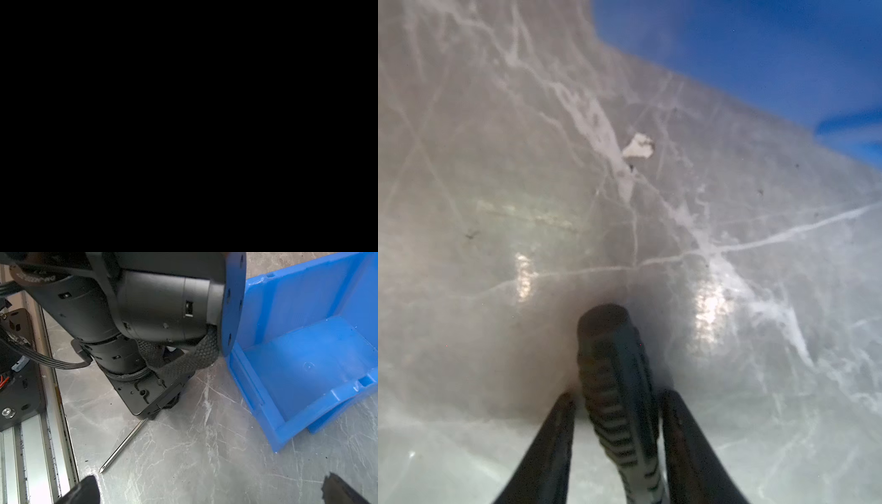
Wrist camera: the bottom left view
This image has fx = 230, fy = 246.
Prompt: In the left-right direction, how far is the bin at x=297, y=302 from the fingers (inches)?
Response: For the bin at x=297, y=302: 4.8 in to the right.

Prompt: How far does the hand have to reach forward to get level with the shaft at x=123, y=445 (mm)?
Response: 126 mm along the approach axis.

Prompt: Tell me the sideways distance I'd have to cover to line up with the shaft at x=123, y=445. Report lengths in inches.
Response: It's 3.8 in to the left.

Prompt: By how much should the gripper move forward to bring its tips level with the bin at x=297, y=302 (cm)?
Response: I'd say 24.6 cm.

